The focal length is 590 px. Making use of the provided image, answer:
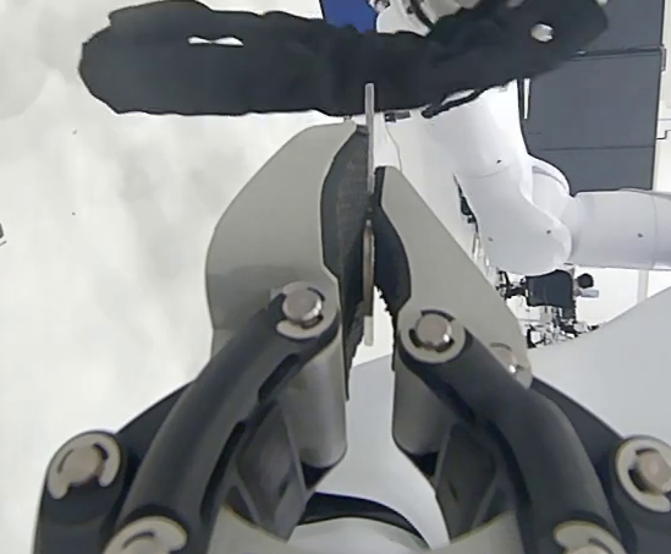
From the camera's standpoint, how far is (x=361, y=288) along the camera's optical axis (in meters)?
0.120

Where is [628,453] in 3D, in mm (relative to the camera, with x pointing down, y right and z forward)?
(23, 38, 77)

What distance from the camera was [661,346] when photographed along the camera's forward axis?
48.0 cm

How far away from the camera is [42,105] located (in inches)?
12.86

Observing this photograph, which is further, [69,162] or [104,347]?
[104,347]

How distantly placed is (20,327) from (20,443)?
6.2 centimetres

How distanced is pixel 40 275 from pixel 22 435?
8.5 centimetres

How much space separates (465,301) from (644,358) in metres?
0.456

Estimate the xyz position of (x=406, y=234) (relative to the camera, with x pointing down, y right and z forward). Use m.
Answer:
(-0.008, 0.014, 0.112)

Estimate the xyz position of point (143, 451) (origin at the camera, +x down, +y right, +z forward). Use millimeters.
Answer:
(24, -26, 86)

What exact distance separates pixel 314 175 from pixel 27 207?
0.876 ft

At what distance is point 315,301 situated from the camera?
0.094m

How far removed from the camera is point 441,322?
0.091 metres

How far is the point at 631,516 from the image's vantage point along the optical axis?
2.81 inches

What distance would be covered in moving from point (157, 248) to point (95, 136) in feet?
0.320

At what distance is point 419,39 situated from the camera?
27.3 centimetres

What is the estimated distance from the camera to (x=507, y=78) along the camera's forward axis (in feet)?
0.882

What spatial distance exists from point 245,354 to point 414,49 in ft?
0.736

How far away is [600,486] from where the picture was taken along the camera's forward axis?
3.01 inches
